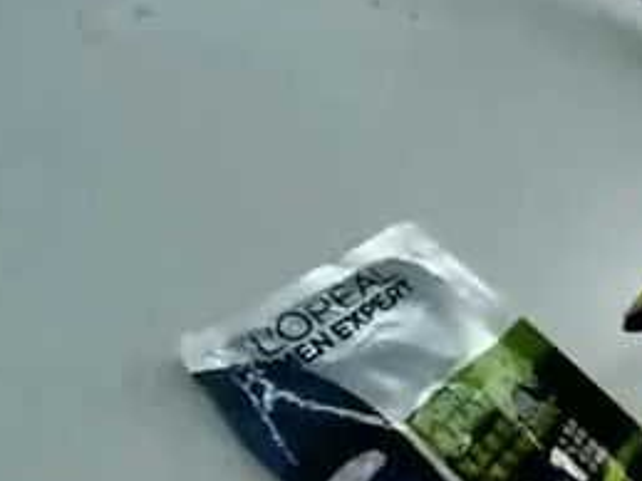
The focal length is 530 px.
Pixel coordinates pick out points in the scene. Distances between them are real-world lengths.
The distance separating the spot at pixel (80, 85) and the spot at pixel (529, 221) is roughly 25.1 centimetres.
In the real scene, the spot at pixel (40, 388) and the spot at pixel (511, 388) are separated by 15.9 centimetres, point to point.
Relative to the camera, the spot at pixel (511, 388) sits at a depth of 17.0 centimetres.
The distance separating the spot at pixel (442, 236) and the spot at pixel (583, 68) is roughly 36.6 centimetres.
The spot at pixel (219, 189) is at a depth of 22.0 centimetres.
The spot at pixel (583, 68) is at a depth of 46.8 centimetres.
